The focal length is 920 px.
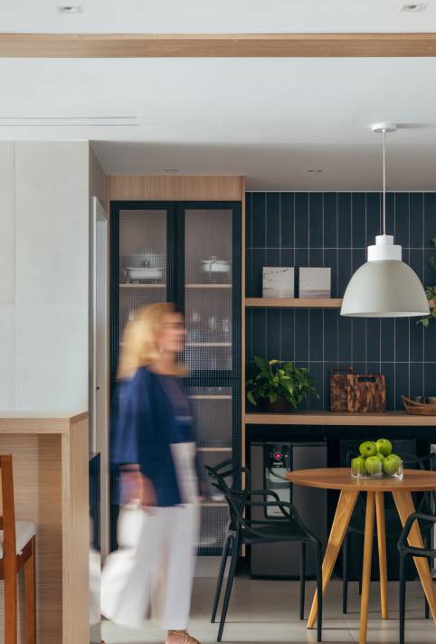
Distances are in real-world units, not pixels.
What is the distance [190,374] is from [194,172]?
1305mm

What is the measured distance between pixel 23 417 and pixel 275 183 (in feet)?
12.3

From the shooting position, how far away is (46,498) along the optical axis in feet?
10.4

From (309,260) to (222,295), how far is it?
0.88 m

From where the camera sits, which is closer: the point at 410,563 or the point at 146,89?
the point at 146,89

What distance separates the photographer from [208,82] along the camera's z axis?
420 cm

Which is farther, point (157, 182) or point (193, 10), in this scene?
point (157, 182)

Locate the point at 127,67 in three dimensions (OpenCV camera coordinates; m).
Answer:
(-0.38, -1.08, 3.97)

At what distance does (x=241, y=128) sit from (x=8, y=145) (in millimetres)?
1347

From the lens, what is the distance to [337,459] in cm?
619

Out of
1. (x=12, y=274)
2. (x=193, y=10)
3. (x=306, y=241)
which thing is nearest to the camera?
(x=193, y=10)

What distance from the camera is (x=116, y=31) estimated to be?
322 centimetres

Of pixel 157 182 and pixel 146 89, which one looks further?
pixel 157 182

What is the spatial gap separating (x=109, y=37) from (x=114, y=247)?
2.88 m

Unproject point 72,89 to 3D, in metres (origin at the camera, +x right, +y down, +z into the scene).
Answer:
(-0.67, -1.07, 4.33)

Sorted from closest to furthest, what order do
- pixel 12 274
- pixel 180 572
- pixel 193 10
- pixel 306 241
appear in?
pixel 193 10, pixel 180 572, pixel 12 274, pixel 306 241

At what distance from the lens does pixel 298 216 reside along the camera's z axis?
21.9 ft

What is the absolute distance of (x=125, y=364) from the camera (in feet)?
13.8

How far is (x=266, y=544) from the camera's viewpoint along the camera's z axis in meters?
5.87

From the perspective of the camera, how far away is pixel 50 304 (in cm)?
524

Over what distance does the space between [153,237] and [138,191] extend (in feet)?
1.04

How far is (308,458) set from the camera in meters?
5.91

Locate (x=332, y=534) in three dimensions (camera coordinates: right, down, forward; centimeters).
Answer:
(58, 107, 459)
